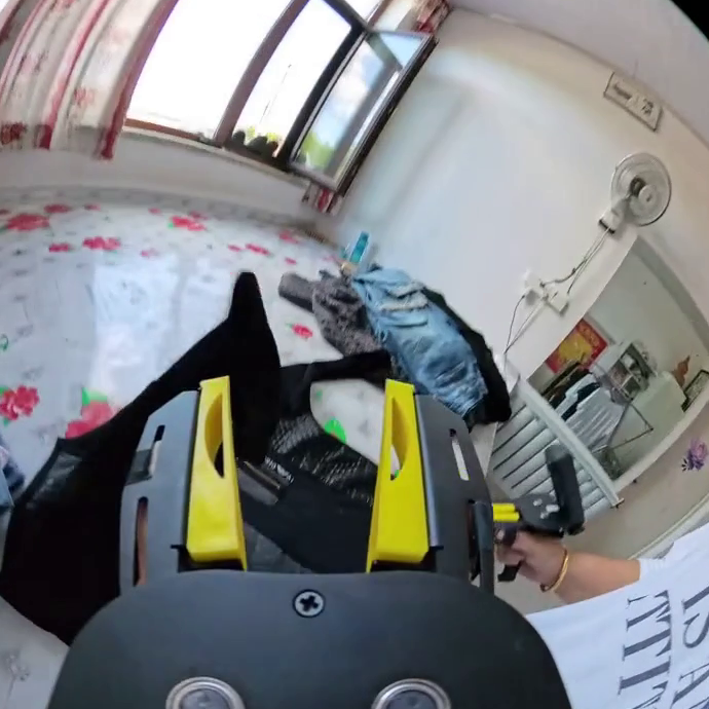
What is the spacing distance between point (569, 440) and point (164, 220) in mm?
2863

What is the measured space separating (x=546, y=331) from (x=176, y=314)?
2.29 metres

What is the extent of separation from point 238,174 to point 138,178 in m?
0.66

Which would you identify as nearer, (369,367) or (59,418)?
(59,418)

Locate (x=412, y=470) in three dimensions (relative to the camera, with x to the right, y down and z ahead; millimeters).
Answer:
(18, 34, 80)

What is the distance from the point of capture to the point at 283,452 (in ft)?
1.70

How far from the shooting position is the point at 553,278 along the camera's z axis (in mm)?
1807

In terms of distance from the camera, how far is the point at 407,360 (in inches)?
37.88

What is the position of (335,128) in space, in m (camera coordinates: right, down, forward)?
(-0.095, -1.841, 1.964)

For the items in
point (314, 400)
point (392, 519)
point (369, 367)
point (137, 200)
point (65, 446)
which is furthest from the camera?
point (137, 200)

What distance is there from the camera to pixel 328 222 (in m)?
2.33

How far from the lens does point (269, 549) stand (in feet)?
1.14

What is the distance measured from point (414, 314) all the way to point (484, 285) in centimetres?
125.2

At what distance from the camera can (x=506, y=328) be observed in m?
2.02

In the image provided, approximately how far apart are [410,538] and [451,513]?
1.5 centimetres

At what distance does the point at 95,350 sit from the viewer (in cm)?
44.7

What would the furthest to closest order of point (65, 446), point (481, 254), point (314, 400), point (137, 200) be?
point (481, 254)
point (137, 200)
point (314, 400)
point (65, 446)

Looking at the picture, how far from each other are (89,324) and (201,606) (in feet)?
2.44

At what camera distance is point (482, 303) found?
2.05 metres

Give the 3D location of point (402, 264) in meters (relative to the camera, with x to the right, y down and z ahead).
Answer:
(0.370, -0.682, 2.147)

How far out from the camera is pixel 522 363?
2053 millimetres

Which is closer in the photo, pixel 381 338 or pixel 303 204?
pixel 381 338

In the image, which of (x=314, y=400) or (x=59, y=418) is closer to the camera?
(x=59, y=418)
